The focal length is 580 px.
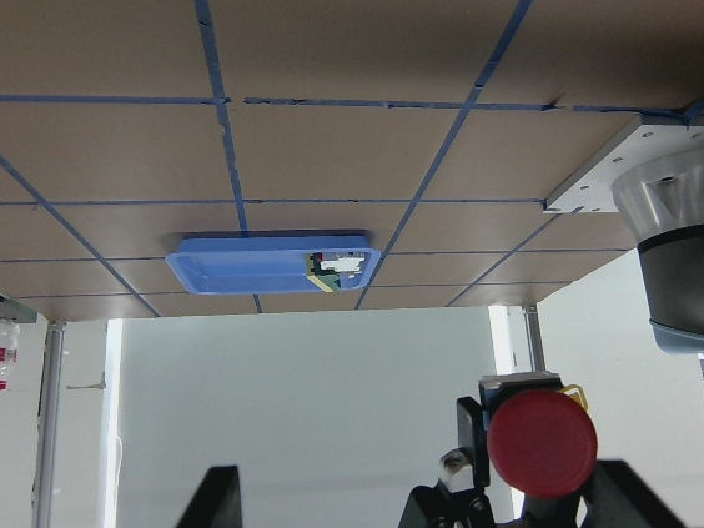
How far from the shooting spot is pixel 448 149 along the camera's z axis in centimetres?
65.3

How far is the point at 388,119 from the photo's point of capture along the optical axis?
584mm

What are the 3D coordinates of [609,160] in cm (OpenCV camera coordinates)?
(30.8, -12.4, 67.8)

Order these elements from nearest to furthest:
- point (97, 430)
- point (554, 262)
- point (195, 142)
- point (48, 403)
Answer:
point (195, 142)
point (554, 262)
point (48, 403)
point (97, 430)

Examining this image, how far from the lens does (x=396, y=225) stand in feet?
2.903

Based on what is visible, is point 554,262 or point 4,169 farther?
point 554,262

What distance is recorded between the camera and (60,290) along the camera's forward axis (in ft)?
3.688

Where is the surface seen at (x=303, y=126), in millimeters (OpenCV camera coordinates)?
(-49, -140, 589)

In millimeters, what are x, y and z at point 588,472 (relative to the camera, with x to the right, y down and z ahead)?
(90, 80, 217)

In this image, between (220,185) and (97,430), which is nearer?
(220,185)

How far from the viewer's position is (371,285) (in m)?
1.237

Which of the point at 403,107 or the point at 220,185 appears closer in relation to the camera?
the point at 403,107

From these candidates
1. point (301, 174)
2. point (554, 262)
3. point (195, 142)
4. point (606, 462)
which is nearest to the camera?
point (606, 462)

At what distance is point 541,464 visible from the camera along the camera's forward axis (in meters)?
0.217

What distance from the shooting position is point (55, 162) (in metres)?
0.632

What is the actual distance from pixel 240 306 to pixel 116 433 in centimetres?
134.2

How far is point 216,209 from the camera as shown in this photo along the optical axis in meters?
0.782

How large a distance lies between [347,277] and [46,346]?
2.584 ft

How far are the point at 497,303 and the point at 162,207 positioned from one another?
1.000 m

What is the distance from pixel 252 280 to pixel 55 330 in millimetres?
570

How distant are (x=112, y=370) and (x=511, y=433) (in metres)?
2.427

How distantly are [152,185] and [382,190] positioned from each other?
28.3cm

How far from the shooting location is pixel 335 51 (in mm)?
475
